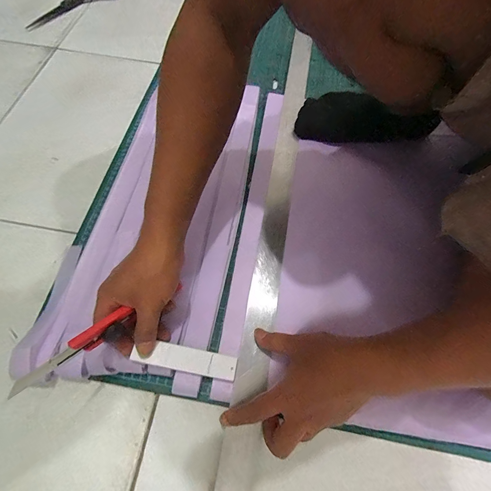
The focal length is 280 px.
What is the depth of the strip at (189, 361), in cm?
31.8
